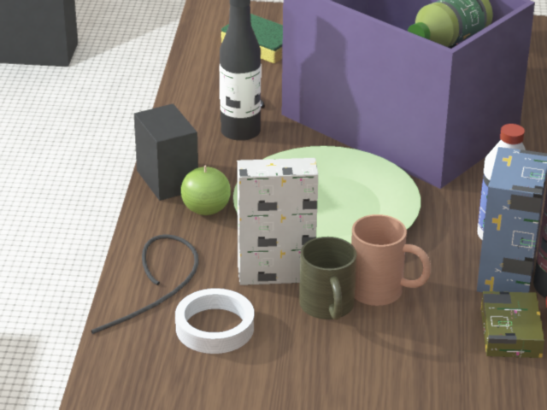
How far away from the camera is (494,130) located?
2.14 m

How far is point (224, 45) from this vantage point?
211.4 centimetres

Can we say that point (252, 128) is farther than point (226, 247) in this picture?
Yes

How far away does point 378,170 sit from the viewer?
2.10 metres

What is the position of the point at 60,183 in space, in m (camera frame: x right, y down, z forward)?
(-0.488, -0.050, 3.355)

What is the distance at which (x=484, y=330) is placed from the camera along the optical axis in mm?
1821

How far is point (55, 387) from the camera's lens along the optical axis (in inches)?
109.89

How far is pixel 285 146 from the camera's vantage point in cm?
217.4

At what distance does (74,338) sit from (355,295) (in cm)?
115.5

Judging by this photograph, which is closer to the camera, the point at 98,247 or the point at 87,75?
the point at 98,247

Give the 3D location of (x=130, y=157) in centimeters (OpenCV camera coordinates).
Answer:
(-33.6, -11.1, 344.5)

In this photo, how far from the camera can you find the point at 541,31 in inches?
97.37

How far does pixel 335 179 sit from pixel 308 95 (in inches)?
6.33

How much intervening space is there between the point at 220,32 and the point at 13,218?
3.195ft

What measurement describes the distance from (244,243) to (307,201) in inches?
3.95

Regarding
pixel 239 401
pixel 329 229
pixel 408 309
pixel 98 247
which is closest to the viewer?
pixel 239 401

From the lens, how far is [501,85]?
6.903ft

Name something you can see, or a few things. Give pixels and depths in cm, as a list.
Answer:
- box (512, 220): 181.8 cm
